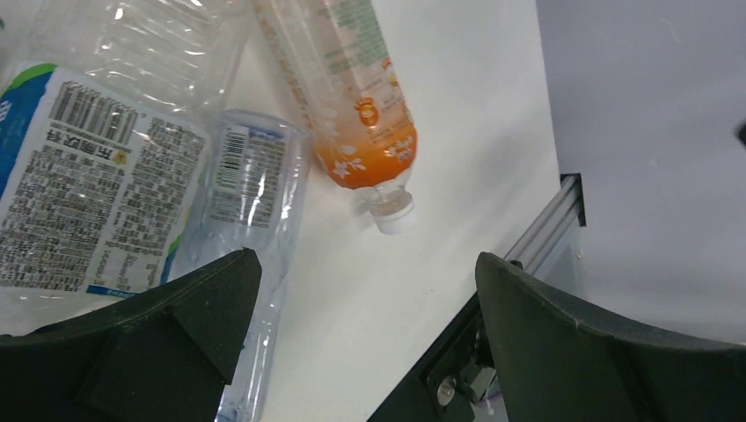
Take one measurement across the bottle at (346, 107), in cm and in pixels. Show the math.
Real size ≈ 5.9 cm
Endpoints: (307, 124), (399, 85)
Size in the image = √((399 − 307)² + (124 − 85)²) = 100 px
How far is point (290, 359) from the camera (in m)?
0.263
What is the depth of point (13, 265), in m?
0.114
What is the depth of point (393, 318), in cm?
33.2
